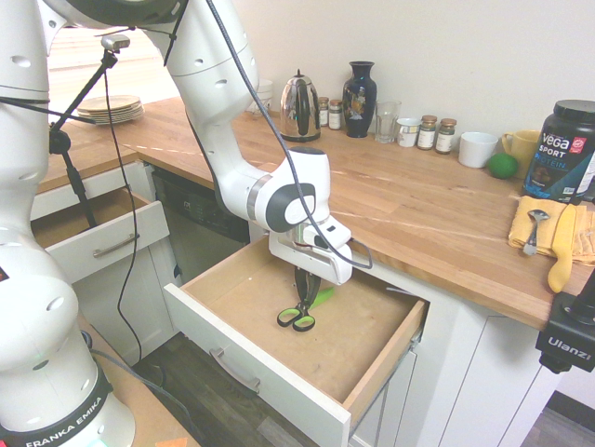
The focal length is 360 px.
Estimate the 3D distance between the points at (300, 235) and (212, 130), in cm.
25.4
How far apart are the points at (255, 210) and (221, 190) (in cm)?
8.8
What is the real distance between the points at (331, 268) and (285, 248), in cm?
12.0
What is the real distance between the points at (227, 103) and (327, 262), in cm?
36.5
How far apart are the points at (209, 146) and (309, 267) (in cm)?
31.4
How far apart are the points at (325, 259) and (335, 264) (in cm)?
2.7
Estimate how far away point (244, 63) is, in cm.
43.2
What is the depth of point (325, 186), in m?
0.652
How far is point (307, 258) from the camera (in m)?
0.727
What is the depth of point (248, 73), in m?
0.441
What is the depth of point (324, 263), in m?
0.698
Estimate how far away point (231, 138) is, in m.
0.600
